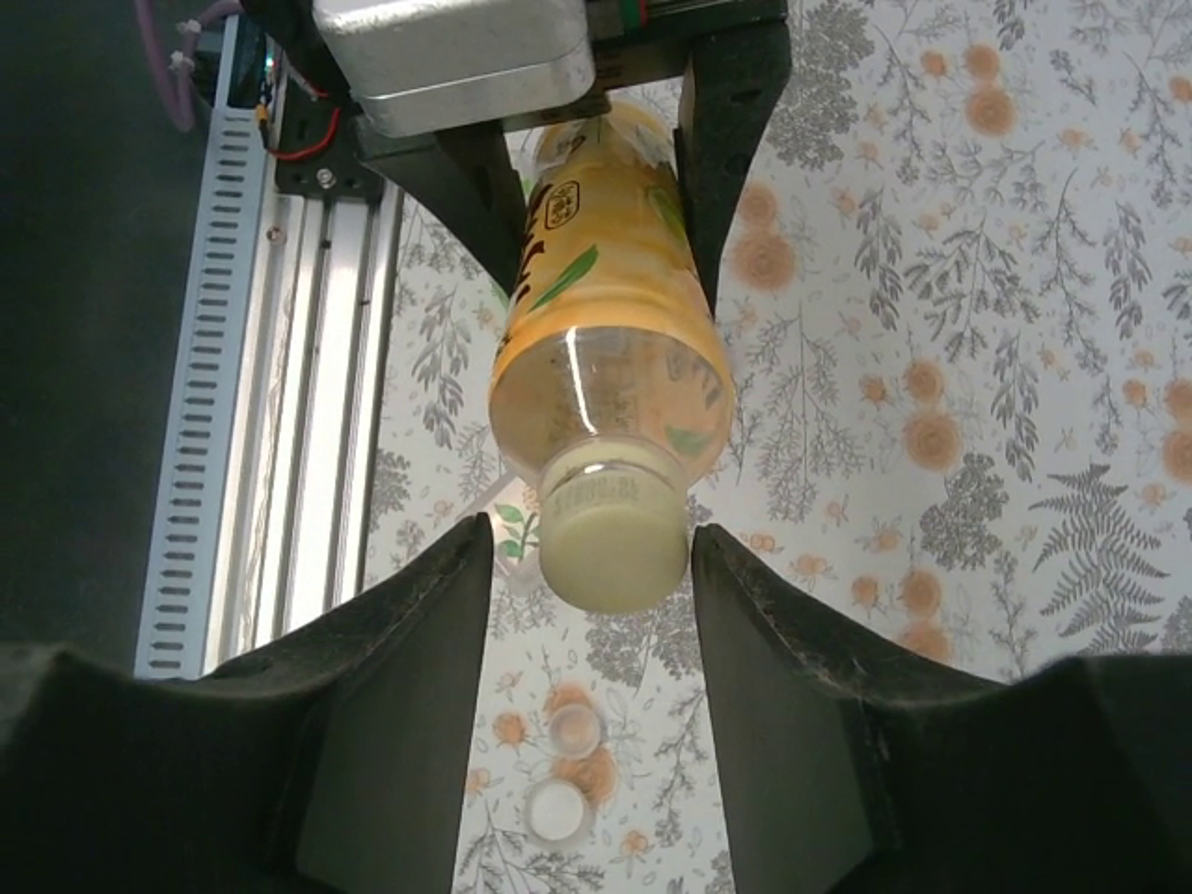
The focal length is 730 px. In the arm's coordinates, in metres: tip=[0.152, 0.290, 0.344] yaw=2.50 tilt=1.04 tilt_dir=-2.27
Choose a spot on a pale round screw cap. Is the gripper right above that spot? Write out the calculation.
Pale round screw cap: pixel (608, 552)
Where the gripper would land: (591, 538)
Gap right in the picture ≈ 0.002 m
Gap up in the picture ≈ -0.003 m
Picture right, in the arm's axes = (cos(yaw), sin(yaw)) = (cos(2.50), sin(2.50)) = (-0.801, 0.598)
Picture up, in the arm's axes = (-sin(yaw), cos(yaw)) = (-0.598, -0.801)
Move = gap right × picture right + gap up × picture up = 0.002 × (-0.801, 0.598) + (-0.003) × (-0.598, -0.801) = (0.000, 0.004) m
Target = tip + move = (0.152, 0.290) + (0.000, 0.004) = (0.152, 0.294) m
Length of the move = √(0.000² + 0.004²) = 0.004 m
Lined up (within 0.02 m)? 0.004 < 0.02, so yes
